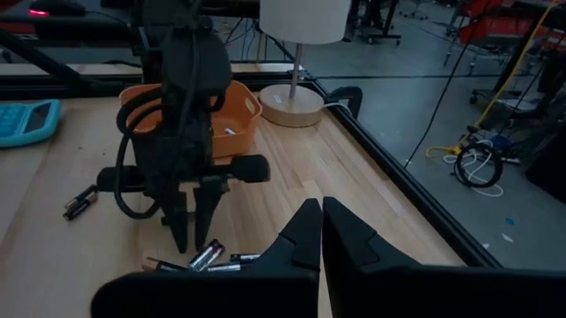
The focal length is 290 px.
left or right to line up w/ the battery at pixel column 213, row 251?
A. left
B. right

A.

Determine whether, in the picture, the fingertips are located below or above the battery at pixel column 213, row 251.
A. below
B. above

B.

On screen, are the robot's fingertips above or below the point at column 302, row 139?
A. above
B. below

B.

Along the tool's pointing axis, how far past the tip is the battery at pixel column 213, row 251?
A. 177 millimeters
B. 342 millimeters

A.

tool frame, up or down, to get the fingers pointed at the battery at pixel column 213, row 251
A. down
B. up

A.

